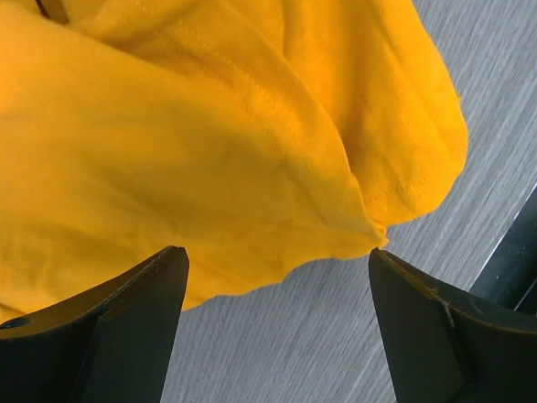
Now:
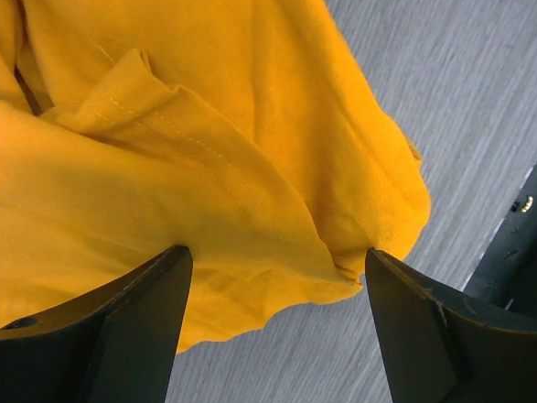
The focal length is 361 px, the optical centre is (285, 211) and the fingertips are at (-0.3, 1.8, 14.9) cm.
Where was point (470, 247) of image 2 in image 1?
[504, 206]
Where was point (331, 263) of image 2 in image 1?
[360, 208]
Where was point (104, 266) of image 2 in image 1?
[119, 203]
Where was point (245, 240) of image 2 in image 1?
[269, 181]
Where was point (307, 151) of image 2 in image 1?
[339, 79]
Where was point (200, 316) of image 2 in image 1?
[217, 267]
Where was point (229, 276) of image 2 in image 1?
[249, 223]
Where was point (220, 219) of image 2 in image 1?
[245, 153]
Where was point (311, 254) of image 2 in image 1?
[339, 197]
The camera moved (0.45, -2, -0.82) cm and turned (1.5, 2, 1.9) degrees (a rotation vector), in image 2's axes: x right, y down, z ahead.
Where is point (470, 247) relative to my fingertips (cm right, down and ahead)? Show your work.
In image 1: (504, 206)
Lens distortion: small
Corrected for the turn = (504, 206) rotated by (-1.5, -2, -1.9) degrees = (487, 209)
Parallax in y = 209 - 247 = -38 px
Pixels from centre = 209 - 211 = -2 px
Depth = (focal length · move down - pixels from centre · move ahead) / parallax = (361 · (-2) - (-2) · (-0.82)) / (-38) = (-722 - 1.64) / (-38) = -723.64 / (-38) = 19.0 cm
Right of the camera = (x - centre x) · depth / focal length = (470 - 285) · 19.0 / 361 = 9.7 cm
Down from the camera = (y - centre y) · depth / focal length = (247 - 211) · 19.0 / 361 = 1.9 cm
From the fingertips = (right, down, depth) - fingertips = (9.7, 1.9, 19.0) - (-0.3, 1.8, 14.9) = (10.0, 0.1, 4.1) cm
Is that point where the fingertips would close? no
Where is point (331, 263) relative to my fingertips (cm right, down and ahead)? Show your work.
In image 1: (360, 208)
Lens distortion: small
Corrected for the turn = (360, 208) rotated by (-1.5, -2, -1.9) degrees = (347, 215)
Parallax in y = 215 - 263 = -48 px
Pixels from centre = 215 - 211 = 4 px
Depth = (focal length · move down - pixels from centre · move ahead) / parallax = (361 · (-2) - 4 · (-0.82)) / (-48) = (-722 - (-3.28)) / (-48) = -718.72 / (-48) = 15.0 cm
Right of the camera = (x - centre x) · depth / focal length = (331 - 285) · 15.0 / 361 = 1.9 cm
Down from the camera = (y - centre y) · depth / focal length = (263 - 211) · 15.0 / 361 = 2.2 cm
From the fingertips = (right, down, depth) - fingertips = (1.9, 2.2, 15.0) - (-0.3, 1.8, 14.9) = (2.2, 0.4, 0.1) cm
Is that point where the fingertips would close? maybe
